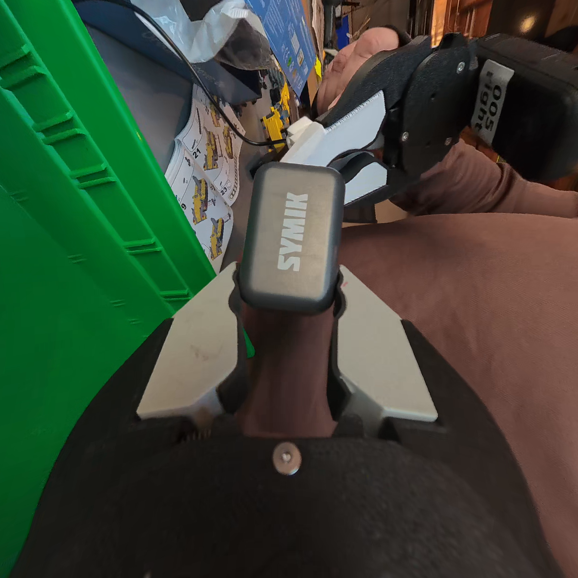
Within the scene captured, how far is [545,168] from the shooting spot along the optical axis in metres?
0.121

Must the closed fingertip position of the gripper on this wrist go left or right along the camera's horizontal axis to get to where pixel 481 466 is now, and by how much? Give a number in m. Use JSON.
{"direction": "right", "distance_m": 0.042}

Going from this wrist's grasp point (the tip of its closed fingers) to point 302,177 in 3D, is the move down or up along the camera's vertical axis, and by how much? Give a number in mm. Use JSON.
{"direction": "up", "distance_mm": 39}

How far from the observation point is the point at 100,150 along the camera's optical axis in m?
0.128

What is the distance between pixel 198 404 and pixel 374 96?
0.182m

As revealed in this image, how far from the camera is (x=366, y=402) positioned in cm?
6.5

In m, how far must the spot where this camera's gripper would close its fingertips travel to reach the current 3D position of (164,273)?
0.097

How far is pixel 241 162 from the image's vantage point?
0.465 meters

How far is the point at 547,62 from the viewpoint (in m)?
0.118

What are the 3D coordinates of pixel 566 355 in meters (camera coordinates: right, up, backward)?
(0.188, -0.045, -0.164)

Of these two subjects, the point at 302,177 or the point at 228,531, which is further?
the point at 302,177

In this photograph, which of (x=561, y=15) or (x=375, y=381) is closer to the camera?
(x=375, y=381)

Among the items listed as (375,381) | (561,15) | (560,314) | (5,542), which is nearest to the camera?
(375,381)

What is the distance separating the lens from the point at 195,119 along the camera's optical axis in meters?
0.310

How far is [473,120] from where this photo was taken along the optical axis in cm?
16.9

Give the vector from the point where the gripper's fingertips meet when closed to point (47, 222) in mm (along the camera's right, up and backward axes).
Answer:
(-159, 29, -8)

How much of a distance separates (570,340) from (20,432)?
1.192ft

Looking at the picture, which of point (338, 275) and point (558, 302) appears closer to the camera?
point (338, 275)

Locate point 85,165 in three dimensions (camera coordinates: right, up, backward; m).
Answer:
(-0.113, 0.068, -0.134)

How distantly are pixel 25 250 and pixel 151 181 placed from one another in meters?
0.100

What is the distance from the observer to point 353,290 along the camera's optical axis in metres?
0.108

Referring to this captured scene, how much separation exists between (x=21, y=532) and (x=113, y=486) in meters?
0.199

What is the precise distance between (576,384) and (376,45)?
253mm

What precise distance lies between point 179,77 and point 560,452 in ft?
1.640

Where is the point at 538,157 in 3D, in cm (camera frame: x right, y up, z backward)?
(12.6, 6.6, -12.2)

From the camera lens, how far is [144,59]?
254 millimetres

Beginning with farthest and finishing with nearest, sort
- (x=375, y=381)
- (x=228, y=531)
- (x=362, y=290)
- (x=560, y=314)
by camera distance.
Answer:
(x=560, y=314) > (x=362, y=290) > (x=375, y=381) > (x=228, y=531)
